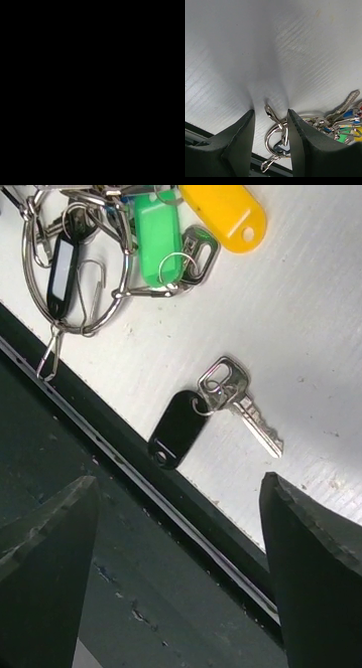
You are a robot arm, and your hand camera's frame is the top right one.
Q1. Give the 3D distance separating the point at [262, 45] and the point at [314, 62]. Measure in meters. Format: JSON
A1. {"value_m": 0.044}

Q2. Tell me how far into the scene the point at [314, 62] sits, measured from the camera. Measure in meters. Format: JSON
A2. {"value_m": 0.126}

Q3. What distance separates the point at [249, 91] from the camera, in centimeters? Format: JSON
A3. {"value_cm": 13.1}

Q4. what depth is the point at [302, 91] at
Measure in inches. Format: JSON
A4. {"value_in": 5.7}

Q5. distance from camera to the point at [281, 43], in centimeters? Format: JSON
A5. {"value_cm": 11.0}

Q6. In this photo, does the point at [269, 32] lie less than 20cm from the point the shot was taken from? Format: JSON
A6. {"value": true}

